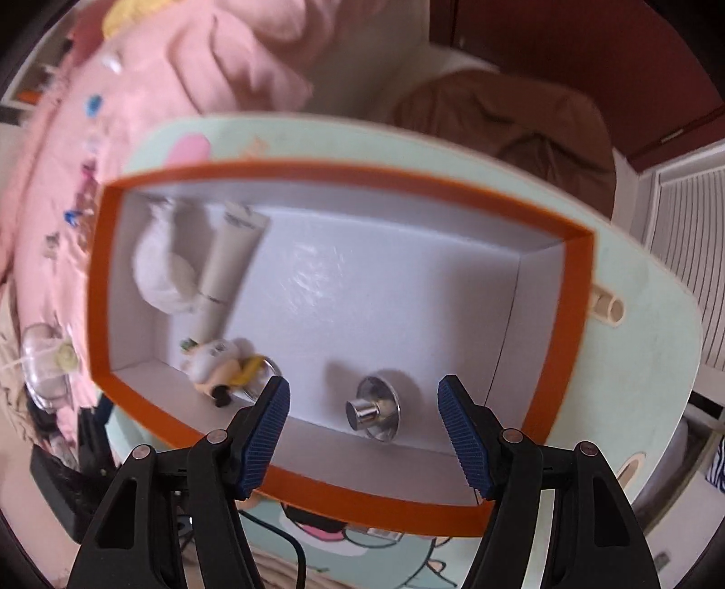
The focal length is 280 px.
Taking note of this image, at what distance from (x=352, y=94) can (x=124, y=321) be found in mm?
640

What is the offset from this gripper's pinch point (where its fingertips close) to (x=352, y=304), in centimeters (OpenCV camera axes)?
(-0.6, -3.8, 1.8)

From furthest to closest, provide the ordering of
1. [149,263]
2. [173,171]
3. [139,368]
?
1. [139,368]
2. [149,263]
3. [173,171]

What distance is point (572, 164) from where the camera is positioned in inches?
14.25

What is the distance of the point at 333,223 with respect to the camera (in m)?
0.145

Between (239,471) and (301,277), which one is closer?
(239,471)

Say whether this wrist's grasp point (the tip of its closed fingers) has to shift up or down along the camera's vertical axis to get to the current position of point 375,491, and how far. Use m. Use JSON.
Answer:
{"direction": "down", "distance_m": 0.047}

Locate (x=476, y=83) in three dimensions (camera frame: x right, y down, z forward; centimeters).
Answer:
(22.5, -44.5, 38.8)

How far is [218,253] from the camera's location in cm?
14.3

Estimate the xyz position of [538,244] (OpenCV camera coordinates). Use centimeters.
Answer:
(7.7, -2.7, 10.3)

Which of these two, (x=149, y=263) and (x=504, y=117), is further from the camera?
(x=504, y=117)

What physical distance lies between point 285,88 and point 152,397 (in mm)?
354

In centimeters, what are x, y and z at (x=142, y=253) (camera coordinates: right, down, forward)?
(-13.5, -3.3, 12.9)

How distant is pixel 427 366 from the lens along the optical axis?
14.4 cm

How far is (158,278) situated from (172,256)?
0.016m

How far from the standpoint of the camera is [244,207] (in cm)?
14.6

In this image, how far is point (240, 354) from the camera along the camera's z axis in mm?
158

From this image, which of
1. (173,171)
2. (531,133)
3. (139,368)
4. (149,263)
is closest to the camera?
(173,171)

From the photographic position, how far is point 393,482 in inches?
4.51

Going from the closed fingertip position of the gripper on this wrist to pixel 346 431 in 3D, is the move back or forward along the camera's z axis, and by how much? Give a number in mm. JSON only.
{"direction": "forward", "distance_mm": 24}

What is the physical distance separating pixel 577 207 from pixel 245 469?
20.5cm

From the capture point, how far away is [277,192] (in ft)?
0.388

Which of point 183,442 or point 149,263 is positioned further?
point 149,263

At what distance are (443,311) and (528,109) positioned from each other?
20.43 inches

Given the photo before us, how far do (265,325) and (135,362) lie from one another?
115 millimetres

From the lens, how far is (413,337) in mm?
144

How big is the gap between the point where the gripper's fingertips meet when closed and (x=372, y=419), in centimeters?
2.6
